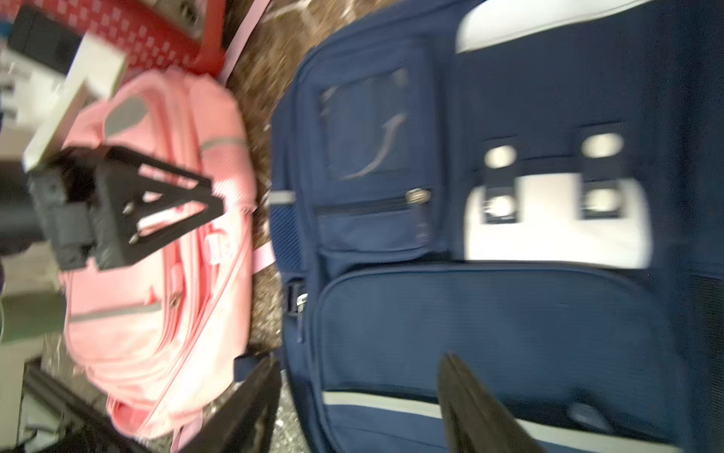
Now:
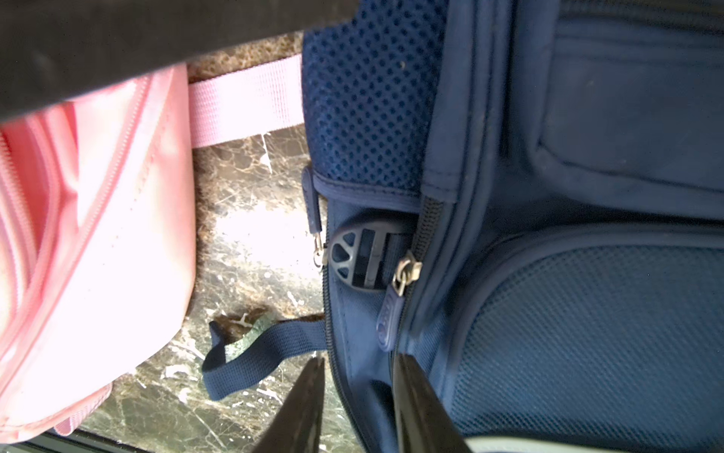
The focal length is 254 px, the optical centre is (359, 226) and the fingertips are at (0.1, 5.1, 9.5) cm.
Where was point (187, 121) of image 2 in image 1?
[250, 263]
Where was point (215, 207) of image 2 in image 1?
[259, 298]
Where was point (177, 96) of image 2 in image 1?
[248, 254]
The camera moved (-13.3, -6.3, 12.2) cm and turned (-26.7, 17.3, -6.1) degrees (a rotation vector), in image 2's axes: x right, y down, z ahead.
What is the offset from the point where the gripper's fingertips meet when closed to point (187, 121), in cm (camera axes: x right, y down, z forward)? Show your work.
Match in image 1: (250, 263)
Lens distortion: small
With the camera's turn undone = (250, 263) rotated by (26.7, -17.3, 6.1) degrees = (133, 115)
Shift in x = 133 - 187 = -54 px
Pixels from centre = 133 - 359 = -226 px
Depth = (focal length · move right - pixels from centre · move ahead) / shift = (254 · (-13.3) - (-226) · 12.2) / (-54) = (-3378.2 - (-2757.2)) / (-54) = -621 / (-54) = 11.5 cm
Right of the camera ≈ -7.8 cm
Down from the camera ≈ -4.4 cm
From the fingertips = (right, down, depth) - fingertips = (-7.8, -4.4, 11.5) - (0.1, 5.1, 9.5) = (-7.9, -9.5, 2.0) cm
Between the fingers? no
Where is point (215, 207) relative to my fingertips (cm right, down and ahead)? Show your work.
Match in image 1: (259, 298)
Lens distortion: small
With the camera's turn undone = (259, 298) rotated by (26.7, -17.3, 6.1) degrees = (154, 161)
Shift in x = 154 - 215 = -61 px
Pixels from centre = 154 - 359 = -205 px
Depth = (focal length · move right - pixels from centre · move ahead) / shift = (254 · (-13.3) - (-205) · 12.2) / (-61) = (-3378.2 - (-2501)) / (-61) = -877.2 / (-61) = 14.4 cm
Right of the camera = (x - centre x) · depth / focal length = (215 - 359) · 14.4 / 254 = -8.2 cm
Down from the camera = (y - centre y) · depth / focal length = (207 - 226) · 14.4 / 254 = -1.1 cm
From the fingertips = (right, down, depth) - fingertips = (-8.2, -1.1, 14.4) - (0.1, 5.1, 9.5) = (-8.3, -6.2, 4.9) cm
Between the fingers? no
